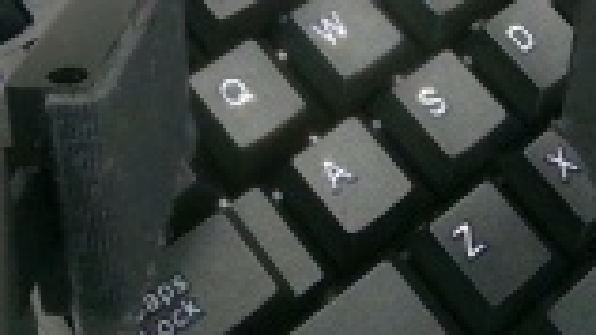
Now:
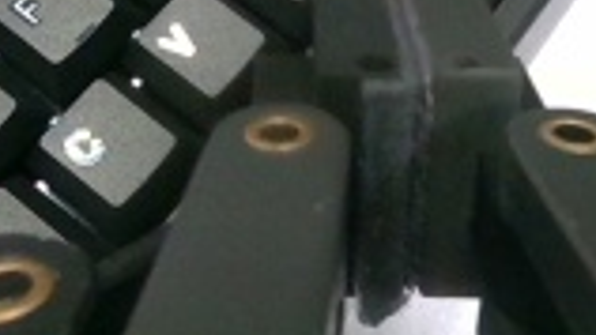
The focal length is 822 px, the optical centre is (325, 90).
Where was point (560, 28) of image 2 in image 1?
out of view
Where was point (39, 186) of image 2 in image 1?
hidden
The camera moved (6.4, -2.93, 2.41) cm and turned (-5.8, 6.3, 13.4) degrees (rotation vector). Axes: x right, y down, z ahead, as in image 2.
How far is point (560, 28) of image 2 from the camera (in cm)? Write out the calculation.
Same point in image 1: out of view, so can't triangulate
Depth by eye ≈ 14.2 cm
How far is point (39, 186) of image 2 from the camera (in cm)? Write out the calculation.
Same point in image 1: hidden, so can't triangulate
Depth by eye ≈ 10.7 cm
